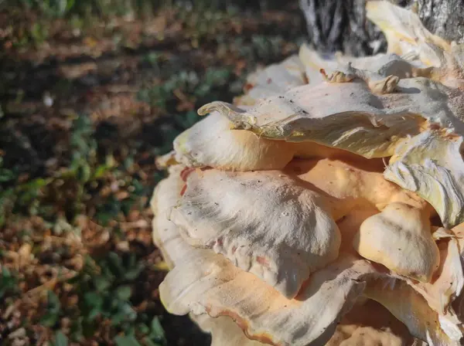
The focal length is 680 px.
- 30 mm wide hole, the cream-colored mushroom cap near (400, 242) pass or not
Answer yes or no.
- No
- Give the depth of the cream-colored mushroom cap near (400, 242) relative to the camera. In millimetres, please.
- 393 mm
